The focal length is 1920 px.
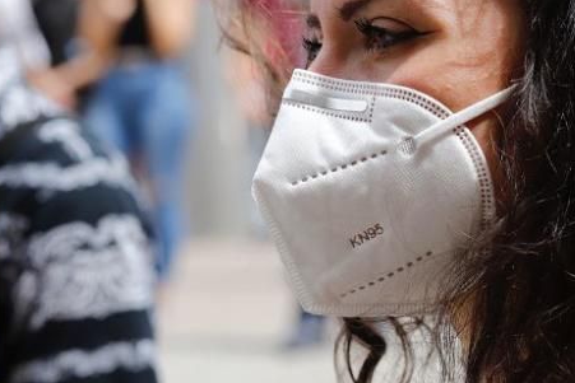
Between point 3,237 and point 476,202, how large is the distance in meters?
1.00

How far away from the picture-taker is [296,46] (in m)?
2.30

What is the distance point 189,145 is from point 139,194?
434 inches

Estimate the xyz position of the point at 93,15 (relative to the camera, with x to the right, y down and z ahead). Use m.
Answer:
(-1.08, -0.98, 10.66)

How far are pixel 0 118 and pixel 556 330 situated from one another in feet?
4.12

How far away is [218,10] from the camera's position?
237cm

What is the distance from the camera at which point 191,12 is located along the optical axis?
1206 cm

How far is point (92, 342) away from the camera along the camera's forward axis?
2.52 m

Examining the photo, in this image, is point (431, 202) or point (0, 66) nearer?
point (431, 202)

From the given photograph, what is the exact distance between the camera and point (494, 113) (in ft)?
5.58

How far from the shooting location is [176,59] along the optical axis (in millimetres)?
11491

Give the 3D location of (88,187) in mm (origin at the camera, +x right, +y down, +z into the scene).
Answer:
(-267, -5, 2566)

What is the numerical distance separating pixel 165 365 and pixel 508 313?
7.85 metres

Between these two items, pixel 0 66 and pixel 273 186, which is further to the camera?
pixel 0 66

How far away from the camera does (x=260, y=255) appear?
13.6 meters

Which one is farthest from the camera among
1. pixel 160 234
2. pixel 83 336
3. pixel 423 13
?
pixel 160 234

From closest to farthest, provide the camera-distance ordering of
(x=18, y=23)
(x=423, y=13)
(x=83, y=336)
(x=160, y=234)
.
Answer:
(x=423, y=13)
(x=83, y=336)
(x=18, y=23)
(x=160, y=234)

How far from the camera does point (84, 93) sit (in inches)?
413

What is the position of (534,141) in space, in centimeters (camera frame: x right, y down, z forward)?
(21, -4, 164)

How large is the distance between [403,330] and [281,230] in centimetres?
17

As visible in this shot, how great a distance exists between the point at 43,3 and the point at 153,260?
807cm

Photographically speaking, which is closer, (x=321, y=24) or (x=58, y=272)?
(x=321, y=24)

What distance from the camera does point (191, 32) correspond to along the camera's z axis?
535 inches
